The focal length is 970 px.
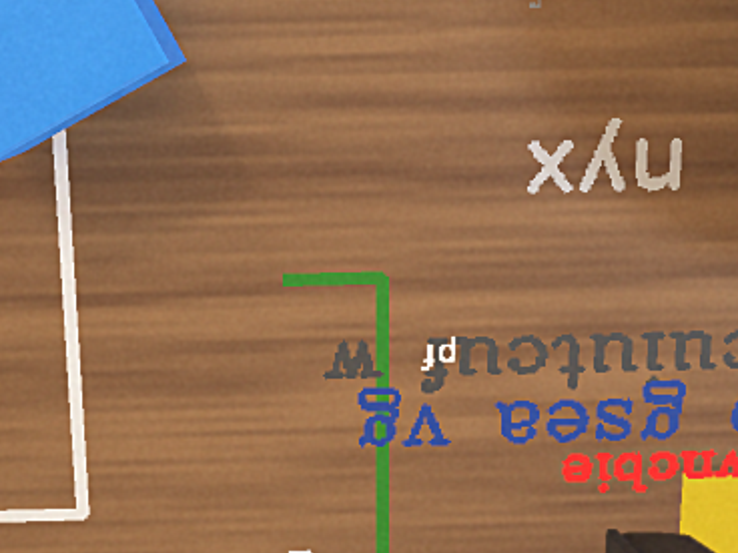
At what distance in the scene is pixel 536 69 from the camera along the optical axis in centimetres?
24.8

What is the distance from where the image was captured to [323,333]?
0.258 m

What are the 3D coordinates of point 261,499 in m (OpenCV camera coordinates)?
(-0.030, 0.061, 0.267)

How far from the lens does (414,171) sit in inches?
9.87

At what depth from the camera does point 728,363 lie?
0.892ft

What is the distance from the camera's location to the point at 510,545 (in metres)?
0.278

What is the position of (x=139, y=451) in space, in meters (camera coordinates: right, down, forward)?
(-0.062, 0.048, 0.260)

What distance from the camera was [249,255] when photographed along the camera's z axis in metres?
0.251

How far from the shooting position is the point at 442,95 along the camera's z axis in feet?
0.811

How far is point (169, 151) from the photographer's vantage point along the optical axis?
24.3 cm
